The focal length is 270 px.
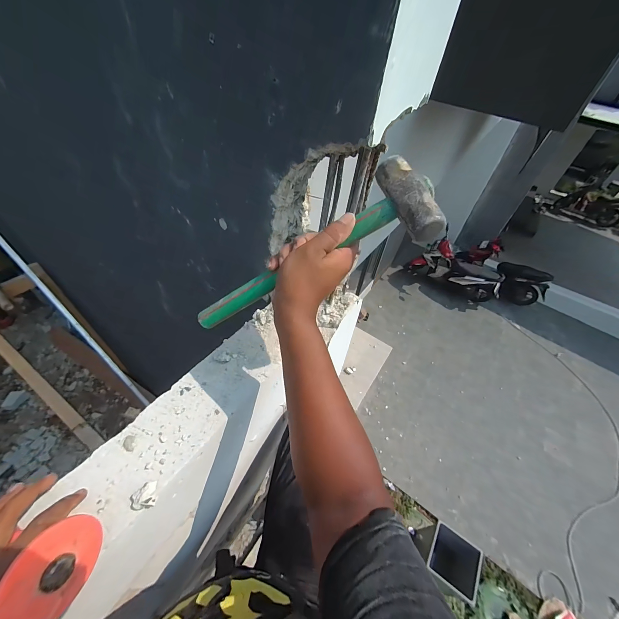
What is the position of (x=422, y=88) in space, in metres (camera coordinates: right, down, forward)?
(0.131, -0.257, 0.312)

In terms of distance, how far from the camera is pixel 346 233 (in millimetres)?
282

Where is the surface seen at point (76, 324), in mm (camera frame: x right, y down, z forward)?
(-1865, 117, 2157)

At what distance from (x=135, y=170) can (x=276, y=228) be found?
0.347m

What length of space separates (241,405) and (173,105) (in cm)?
44.1

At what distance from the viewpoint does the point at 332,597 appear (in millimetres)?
216

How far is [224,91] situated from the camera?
0.323 metres

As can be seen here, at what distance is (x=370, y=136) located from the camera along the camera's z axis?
10.32 inches

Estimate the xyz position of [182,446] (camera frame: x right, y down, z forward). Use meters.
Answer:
(-0.162, 0.175, 0.345)

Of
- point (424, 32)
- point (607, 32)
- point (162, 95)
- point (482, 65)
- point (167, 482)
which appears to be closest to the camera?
point (424, 32)

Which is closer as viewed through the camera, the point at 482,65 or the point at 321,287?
the point at 321,287

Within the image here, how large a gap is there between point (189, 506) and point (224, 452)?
0.099 meters

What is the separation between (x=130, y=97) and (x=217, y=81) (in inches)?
8.45

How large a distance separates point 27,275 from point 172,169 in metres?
2.462

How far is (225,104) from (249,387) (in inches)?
14.87

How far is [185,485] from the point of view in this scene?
36.5 centimetres

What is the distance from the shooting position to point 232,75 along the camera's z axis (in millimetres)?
304

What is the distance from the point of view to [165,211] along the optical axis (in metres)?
0.559

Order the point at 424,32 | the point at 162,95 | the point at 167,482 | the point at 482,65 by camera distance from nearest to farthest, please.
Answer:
the point at 424,32 → the point at 167,482 → the point at 162,95 → the point at 482,65

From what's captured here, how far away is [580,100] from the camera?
61.0 centimetres

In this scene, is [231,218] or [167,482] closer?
[167,482]

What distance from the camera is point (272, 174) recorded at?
0.355 m

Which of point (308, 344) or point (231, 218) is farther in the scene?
point (231, 218)
